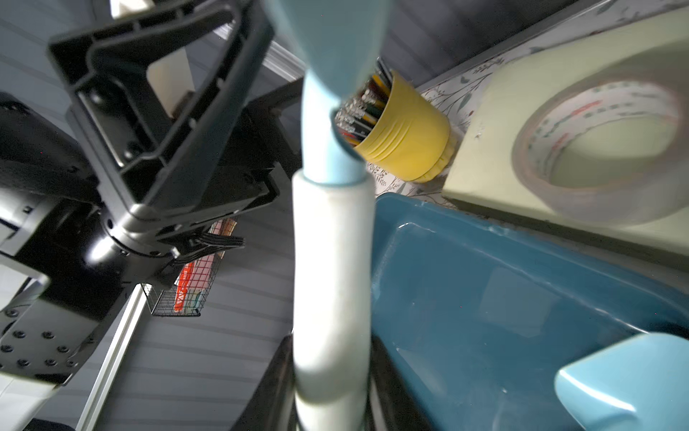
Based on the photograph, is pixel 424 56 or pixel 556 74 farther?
pixel 424 56

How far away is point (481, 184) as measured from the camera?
27.7 centimetres

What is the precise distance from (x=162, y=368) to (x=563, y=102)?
0.818 meters

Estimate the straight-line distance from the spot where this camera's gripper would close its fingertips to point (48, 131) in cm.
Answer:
17.6

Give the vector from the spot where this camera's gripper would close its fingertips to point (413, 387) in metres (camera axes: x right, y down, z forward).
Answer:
(0.099, 0.154, 0.206)

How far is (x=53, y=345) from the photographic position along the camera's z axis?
0.153m

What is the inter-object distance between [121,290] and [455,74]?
0.566m

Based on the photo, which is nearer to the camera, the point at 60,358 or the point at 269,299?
the point at 60,358

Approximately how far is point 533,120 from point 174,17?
25.8 cm

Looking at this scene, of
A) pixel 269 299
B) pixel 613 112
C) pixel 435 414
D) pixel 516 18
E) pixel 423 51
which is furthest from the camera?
pixel 269 299

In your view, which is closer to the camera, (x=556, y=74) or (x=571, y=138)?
(x=571, y=138)

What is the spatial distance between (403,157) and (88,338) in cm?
34.5

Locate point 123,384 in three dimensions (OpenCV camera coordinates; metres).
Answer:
(-0.471, 0.362, 0.539)

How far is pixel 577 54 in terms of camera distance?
0.766ft

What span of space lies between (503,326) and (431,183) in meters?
0.219

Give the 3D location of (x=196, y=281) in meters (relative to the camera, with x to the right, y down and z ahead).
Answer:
(-0.263, 0.124, 0.463)

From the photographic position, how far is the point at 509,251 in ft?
0.763

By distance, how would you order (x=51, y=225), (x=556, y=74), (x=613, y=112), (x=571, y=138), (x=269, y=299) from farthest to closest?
(x=269, y=299) → (x=556, y=74) → (x=571, y=138) → (x=613, y=112) → (x=51, y=225)

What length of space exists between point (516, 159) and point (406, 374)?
271 millimetres

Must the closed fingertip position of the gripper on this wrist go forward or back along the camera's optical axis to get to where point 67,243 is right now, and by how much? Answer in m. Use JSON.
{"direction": "forward", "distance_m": 0.053}

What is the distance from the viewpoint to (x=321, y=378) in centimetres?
6.4

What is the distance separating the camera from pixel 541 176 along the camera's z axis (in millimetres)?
201

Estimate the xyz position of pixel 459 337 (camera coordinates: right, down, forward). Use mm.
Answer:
(143, 134, 274)

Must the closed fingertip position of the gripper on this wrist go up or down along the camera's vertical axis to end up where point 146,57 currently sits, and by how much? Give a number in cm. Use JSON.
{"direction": "up", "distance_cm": 9.9}

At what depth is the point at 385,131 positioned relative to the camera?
30.6 cm

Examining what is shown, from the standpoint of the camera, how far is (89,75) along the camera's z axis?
2.95 inches

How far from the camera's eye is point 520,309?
234mm
